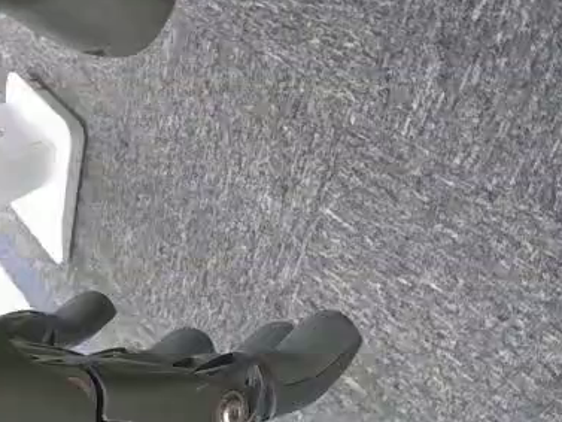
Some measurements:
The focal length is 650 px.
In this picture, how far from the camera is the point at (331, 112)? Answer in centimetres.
73.7 centimeters
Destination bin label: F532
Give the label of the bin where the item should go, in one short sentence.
The item should go to the bin labelled F532.
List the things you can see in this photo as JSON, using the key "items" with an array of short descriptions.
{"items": ["dark robotic hand with several fingers", "flat white object with angled edges at the left", "grey flecked carpet-like surface"]}
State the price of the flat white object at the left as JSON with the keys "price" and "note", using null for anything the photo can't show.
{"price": null, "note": "The price can't be told from the photo."}
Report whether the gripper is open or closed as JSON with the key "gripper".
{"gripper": "open"}
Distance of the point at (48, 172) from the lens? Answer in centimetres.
116.3 centimeters
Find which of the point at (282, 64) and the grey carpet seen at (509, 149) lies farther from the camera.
the point at (282, 64)
